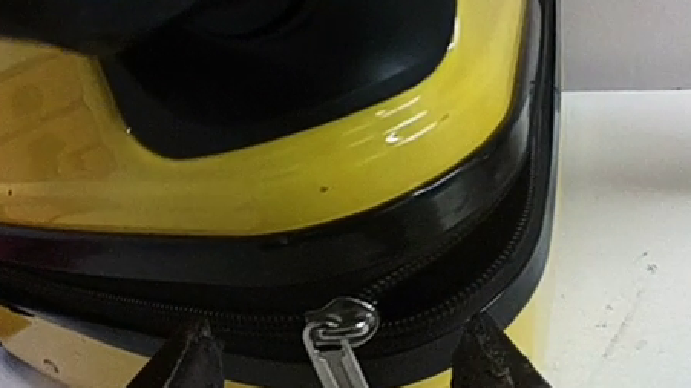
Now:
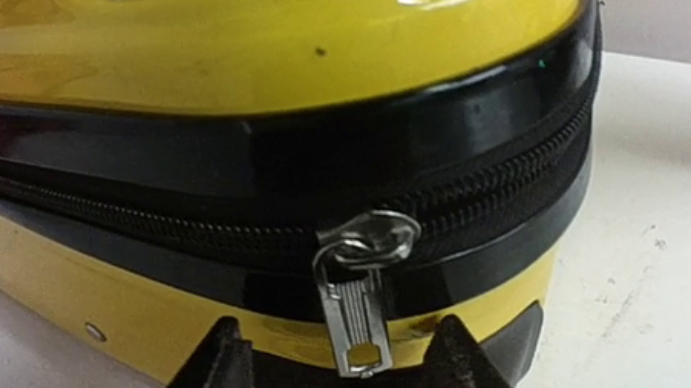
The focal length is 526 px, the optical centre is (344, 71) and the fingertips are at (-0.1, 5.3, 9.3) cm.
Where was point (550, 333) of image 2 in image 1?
[557, 360]
